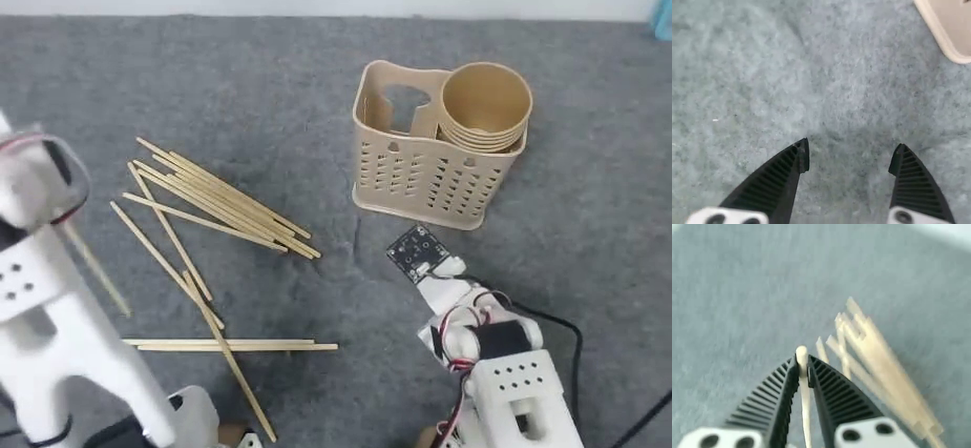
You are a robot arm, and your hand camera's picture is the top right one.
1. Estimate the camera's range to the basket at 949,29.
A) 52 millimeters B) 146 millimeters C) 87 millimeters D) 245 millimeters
B
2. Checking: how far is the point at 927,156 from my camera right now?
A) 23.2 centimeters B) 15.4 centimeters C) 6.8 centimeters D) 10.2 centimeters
B
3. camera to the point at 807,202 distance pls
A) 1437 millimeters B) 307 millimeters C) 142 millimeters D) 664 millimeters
C
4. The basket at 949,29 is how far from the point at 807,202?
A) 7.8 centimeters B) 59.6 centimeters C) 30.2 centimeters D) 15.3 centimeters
D
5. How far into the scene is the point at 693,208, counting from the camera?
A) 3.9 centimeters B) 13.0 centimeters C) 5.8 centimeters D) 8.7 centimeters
B
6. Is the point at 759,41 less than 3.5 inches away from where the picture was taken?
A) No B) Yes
A
